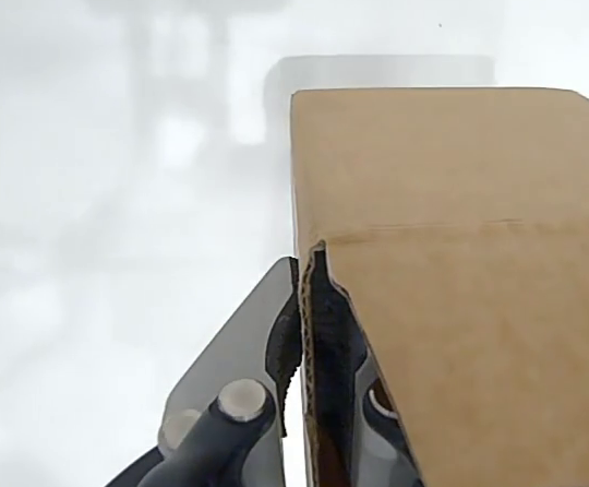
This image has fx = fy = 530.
[INFO] pixel (79, 37) distance from lens: 7.4 inches
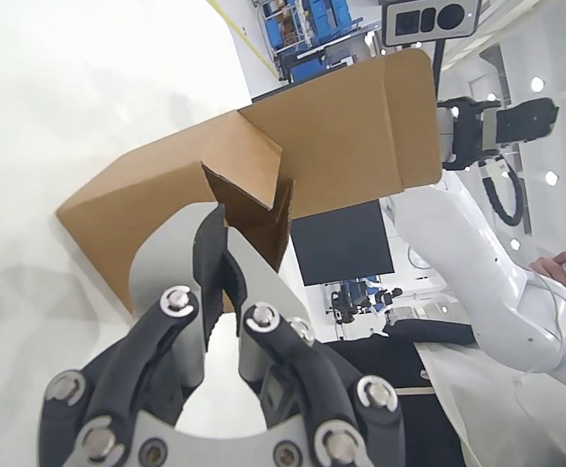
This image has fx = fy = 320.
[INFO] pixel (477, 76) distance from lens: 252.6 inches
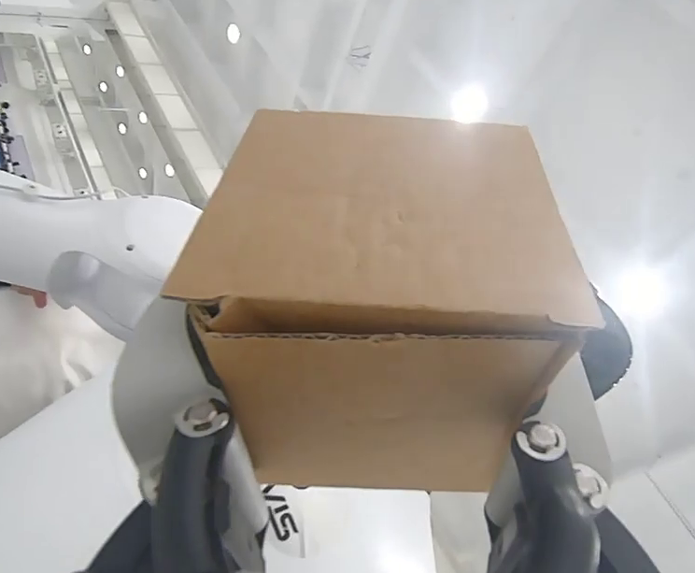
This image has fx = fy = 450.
[INFO] pixel (110, 45) distance from lens: 305.2 inches
